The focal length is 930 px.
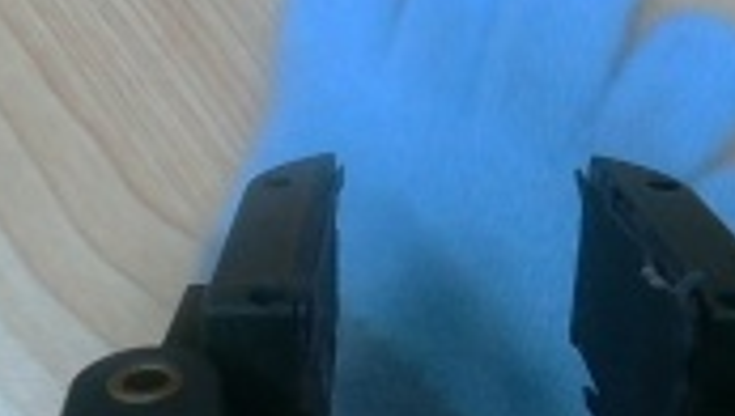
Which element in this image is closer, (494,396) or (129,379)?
(129,379)

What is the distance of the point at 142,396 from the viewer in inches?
2.68

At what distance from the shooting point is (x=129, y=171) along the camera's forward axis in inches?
5.58

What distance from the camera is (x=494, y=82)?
0.126 m

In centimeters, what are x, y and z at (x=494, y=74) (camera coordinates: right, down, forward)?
(1.8, -1.8, 12.7)

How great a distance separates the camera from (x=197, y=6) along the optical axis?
0.154 meters

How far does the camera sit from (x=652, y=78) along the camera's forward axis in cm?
13.1

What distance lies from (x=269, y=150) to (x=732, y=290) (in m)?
0.081

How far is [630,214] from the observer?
8.7 cm

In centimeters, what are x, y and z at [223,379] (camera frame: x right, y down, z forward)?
(-1.1, 1.3, 7.2)

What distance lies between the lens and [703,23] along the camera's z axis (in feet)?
0.481

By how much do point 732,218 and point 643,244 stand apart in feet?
0.170

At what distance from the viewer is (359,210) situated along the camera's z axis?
119 millimetres

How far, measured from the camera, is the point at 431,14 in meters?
0.135

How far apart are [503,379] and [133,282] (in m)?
0.055

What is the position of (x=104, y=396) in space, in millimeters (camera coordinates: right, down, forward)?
(-19, 14, 68)

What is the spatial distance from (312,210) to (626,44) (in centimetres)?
7.0

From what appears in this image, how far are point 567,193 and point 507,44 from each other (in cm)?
2.6

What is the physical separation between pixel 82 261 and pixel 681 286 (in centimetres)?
9.1
